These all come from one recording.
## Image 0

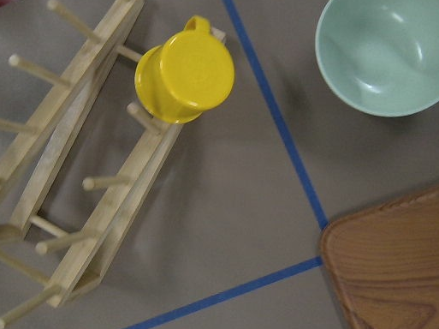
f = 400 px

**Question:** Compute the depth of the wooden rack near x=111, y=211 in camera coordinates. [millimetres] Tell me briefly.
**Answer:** Roughly 363mm from the viewpoint.

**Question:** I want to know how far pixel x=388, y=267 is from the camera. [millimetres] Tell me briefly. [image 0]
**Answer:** Around 391mm.

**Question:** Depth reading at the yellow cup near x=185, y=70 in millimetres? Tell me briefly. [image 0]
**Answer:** I'd say 325mm.

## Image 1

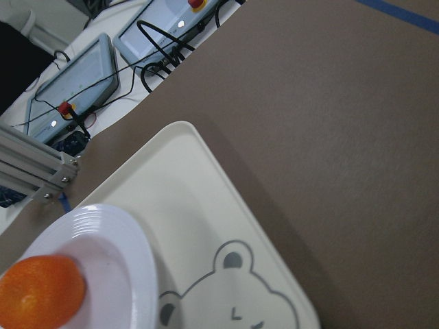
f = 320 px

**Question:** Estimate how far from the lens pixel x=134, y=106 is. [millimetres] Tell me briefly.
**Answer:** I'd say 614mm.

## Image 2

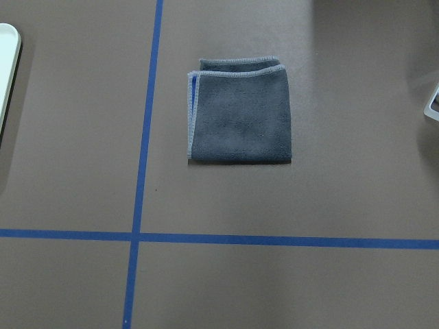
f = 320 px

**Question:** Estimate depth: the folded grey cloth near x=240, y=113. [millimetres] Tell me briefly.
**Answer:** 389mm.

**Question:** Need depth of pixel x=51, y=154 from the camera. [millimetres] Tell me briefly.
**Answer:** About 421mm from the camera.

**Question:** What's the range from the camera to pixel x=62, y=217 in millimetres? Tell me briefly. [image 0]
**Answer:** Approximately 449mm.

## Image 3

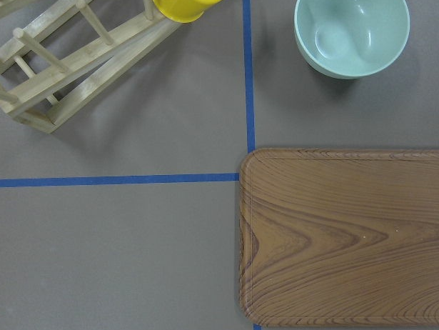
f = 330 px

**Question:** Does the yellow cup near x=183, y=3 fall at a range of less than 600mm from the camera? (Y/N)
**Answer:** Y

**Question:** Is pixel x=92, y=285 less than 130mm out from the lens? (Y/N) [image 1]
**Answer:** N

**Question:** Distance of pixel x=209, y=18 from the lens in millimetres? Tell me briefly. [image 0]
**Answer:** It's roughly 436mm from the lens.

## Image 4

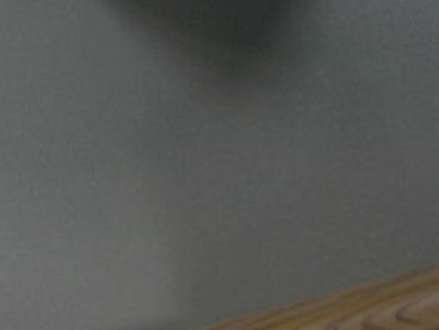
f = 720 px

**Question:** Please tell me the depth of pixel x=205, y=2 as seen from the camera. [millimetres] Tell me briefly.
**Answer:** Approximately 207mm.

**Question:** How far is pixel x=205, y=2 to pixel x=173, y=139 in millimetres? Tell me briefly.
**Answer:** Around 41mm.

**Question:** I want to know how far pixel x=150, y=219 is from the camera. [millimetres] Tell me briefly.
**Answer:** Estimated at 195mm.

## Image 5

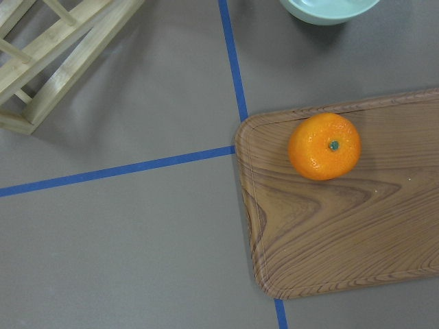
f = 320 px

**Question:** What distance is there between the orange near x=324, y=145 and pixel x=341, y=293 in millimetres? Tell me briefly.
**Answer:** Roughly 183mm.

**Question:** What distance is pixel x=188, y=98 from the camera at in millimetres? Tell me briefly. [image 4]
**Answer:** Somewhere near 201mm.

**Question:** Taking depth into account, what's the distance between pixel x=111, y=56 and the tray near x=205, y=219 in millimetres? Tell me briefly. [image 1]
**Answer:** About 570mm, straight-line.

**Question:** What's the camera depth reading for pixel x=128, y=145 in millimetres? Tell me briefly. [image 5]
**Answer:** Estimated at 380mm.

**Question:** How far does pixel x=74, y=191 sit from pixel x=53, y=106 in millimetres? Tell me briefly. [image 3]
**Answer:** They're about 106mm apart.

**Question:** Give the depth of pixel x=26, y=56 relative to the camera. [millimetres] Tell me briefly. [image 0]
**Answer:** I'd say 462mm.

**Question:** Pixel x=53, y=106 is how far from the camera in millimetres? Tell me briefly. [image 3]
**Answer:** Close to 408mm.

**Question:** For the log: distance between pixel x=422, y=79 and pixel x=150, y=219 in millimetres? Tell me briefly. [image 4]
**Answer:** Looks like 83mm.

